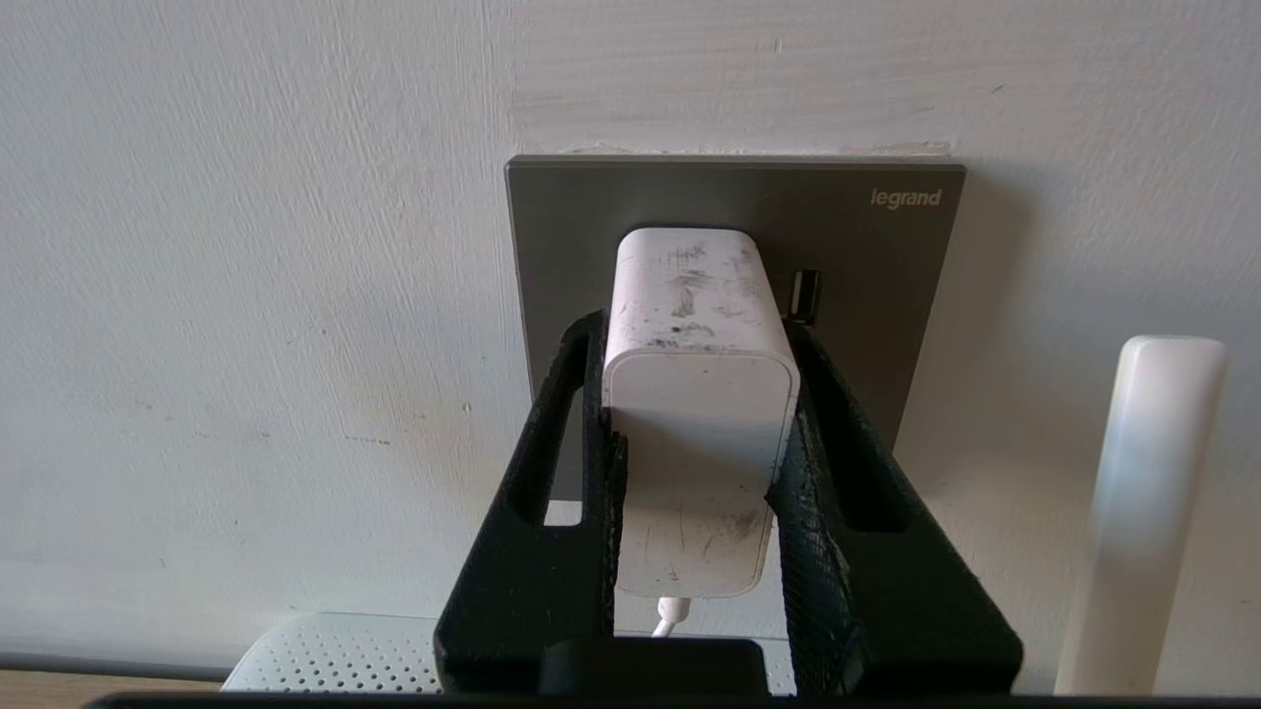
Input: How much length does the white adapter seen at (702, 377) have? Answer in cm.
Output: Maybe 7.2 centimeters.
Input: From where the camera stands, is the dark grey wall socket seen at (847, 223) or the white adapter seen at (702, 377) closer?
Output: The nearer one is the white adapter.
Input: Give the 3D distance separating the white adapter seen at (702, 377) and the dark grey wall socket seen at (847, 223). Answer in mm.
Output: 54 millimeters or so.
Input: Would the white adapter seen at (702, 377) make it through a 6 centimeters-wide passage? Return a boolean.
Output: true
